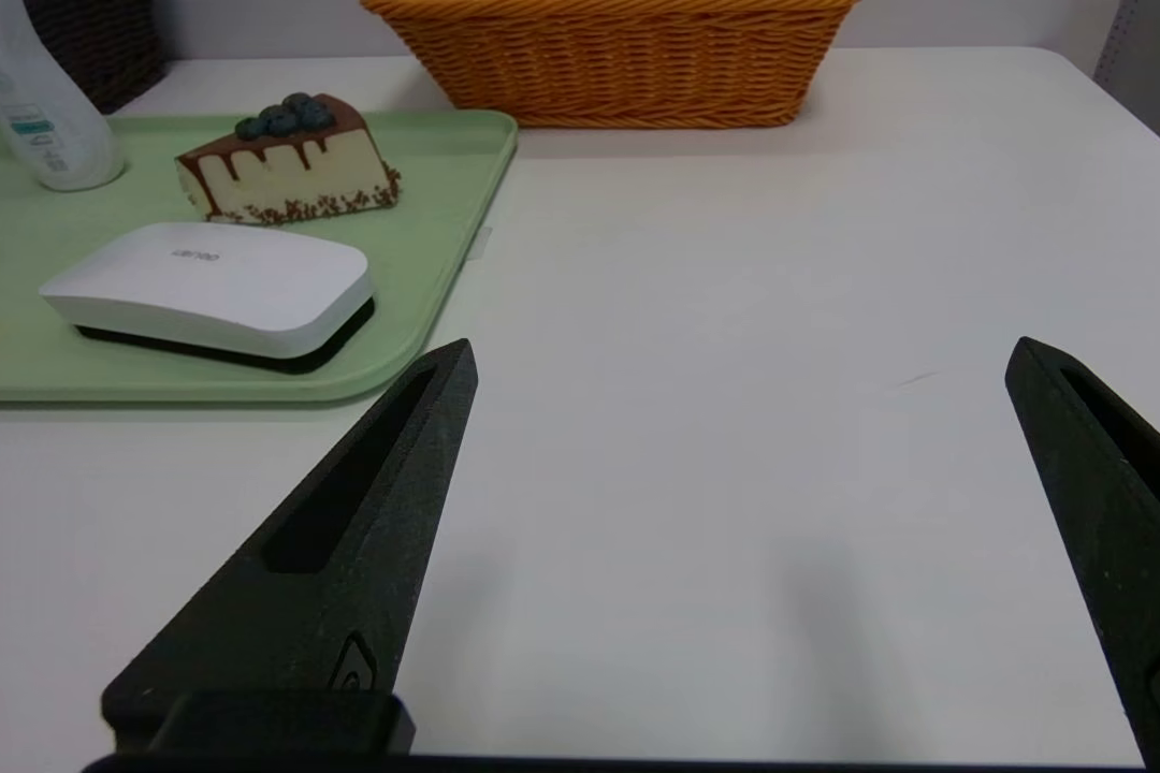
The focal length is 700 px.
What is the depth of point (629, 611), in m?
0.200
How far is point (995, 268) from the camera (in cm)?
32.4
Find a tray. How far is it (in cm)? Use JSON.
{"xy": [451, 148], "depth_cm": 42.5}
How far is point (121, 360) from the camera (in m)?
0.285
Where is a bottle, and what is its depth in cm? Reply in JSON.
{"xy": [55, 127], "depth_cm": 37.9}
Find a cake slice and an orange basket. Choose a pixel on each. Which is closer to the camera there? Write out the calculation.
Cake slice: pixel (289, 170), depth ≈ 35.0 cm
Orange basket: pixel (566, 62), depth ≈ 41.3 cm
Compare the depths: 35.0 < 41.3
Closer to the camera: cake slice
